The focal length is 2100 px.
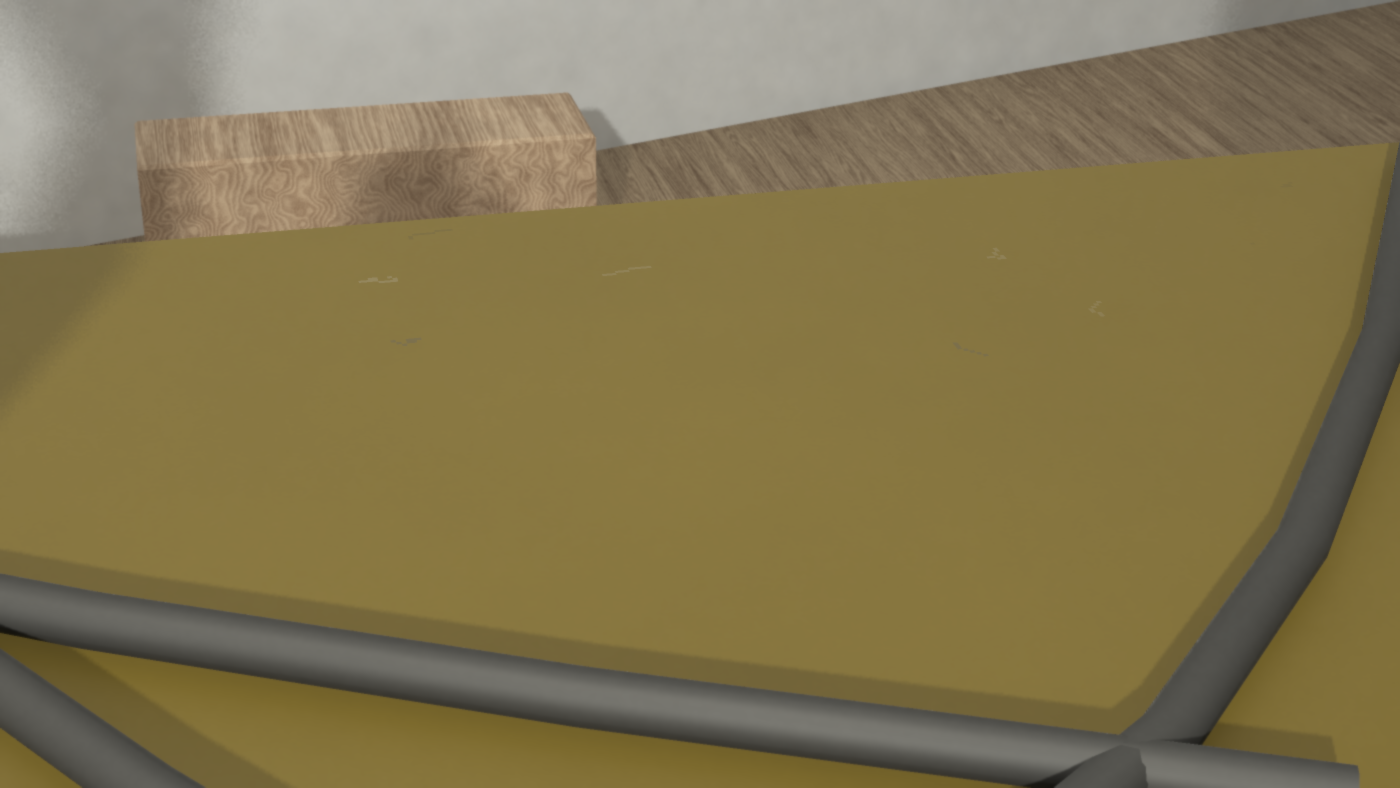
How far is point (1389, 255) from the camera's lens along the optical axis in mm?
314

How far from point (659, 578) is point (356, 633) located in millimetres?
39

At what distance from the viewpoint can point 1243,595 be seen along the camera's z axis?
0.230m

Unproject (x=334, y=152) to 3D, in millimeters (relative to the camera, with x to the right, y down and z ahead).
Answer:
(-370, -244, 2125)

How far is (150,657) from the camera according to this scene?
22.4 cm

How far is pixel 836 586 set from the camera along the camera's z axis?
0.242m

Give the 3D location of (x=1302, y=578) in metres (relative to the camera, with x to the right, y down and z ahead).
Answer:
(0.068, 0.021, 0.237)

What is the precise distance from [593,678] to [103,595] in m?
0.055

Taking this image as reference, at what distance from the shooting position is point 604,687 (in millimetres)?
213

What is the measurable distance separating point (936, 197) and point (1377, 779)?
0.155 meters

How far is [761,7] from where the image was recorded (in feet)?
9.422

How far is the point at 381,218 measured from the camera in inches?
85.30

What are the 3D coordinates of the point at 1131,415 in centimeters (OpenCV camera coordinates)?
(5.8, 0.3, 28.0)

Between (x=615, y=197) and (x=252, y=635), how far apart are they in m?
2.484

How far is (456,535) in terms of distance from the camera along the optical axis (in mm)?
250

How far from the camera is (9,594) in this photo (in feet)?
0.741

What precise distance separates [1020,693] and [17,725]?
10.3 centimetres

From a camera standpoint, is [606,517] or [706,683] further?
[606,517]

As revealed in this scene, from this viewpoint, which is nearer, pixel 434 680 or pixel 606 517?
pixel 434 680

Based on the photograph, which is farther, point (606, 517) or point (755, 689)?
point (606, 517)

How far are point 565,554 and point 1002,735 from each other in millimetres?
62
